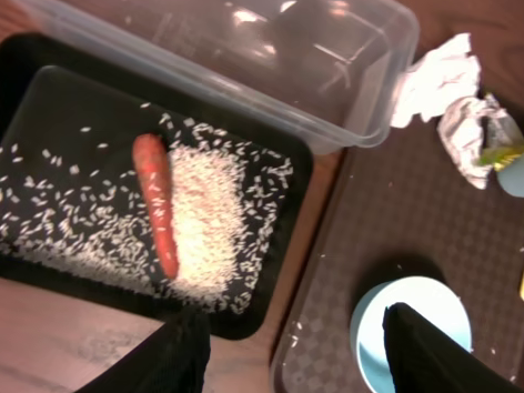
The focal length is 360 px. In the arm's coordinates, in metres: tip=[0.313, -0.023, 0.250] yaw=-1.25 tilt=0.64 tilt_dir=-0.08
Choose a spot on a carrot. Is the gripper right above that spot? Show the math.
Carrot: pixel (149, 148)
Spot straight below the gripper: (216, 262)
Error right in the picture ~ -0.062 m
Error up in the picture ~ 0.098 m
Picture right, in the arm's axes = (cos(yaw), sin(yaw)) = (cos(-1.25), sin(-1.25)) = (0.315, -0.949)
Picture up, in the arm's axes = (-sin(yaw), cos(yaw)) = (0.949, 0.315)
Move = error right * picture right + error up * picture up = -0.062 * (0.315, -0.949) + 0.098 * (0.949, 0.315) = (0.073, 0.090) m
New position = tip + move = (0.313, -0.023) + (0.073, 0.090) = (0.386, 0.067) m
Distance to move = sqrt(0.073**2 + 0.090**2) = 0.116 m
Lined up (within 0.02 m)? 0.116 >= 0.02, so no
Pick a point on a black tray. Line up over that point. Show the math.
Black tray: pixel (28, 53)
Spot straight below the gripper: (216, 262)
Error right in the picture ~ -0.162 m
Error up in the picture ~ 0.173 m
Picture right, in the arm's axes = (cos(yaw), sin(yaw)) = (cos(-1.25), sin(-1.25)) = (0.315, -0.949)
Picture up, in the arm's axes = (-sin(yaw), cos(yaw)) = (0.949, 0.315)
Move = error right * picture right + error up * picture up = -0.162 * (0.315, -0.949) + 0.173 * (0.949, 0.315) = (0.113, 0.208) m
New position = tip + move = (0.313, -0.023) + (0.113, 0.208) = (0.426, 0.185) m
Distance to move = sqrt(0.113**2 + 0.208**2) = 0.237 m
Lined up before the move (within 0.02 m)? 0.237 >= 0.02, so no
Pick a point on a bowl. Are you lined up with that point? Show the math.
Bowl: pixel (420, 292)
Spot straight below the gripper: (216, 262)
Error right in the picture ~ 0.203 m
Error up in the picture ~ -0.032 m
Picture right, in the arm's axes = (cos(yaw), sin(yaw)) = (cos(-1.25), sin(-1.25)) = (0.315, -0.949)
Picture up, in the arm's axes = (-sin(yaw), cos(yaw)) = (0.949, 0.315)
Move = error right * picture right + error up * picture up = 0.203 * (0.315, -0.949) + (-0.032) * (0.949, 0.315) = (0.034, -0.203) m
New position = tip + move = (0.313, -0.023) + (0.034, -0.203) = (0.347, -0.226) m
Distance to move = sqrt(0.034**2 + (-0.203)**2) = 0.206 m
Lined up (within 0.02 m)? 0.206 >= 0.02, so no
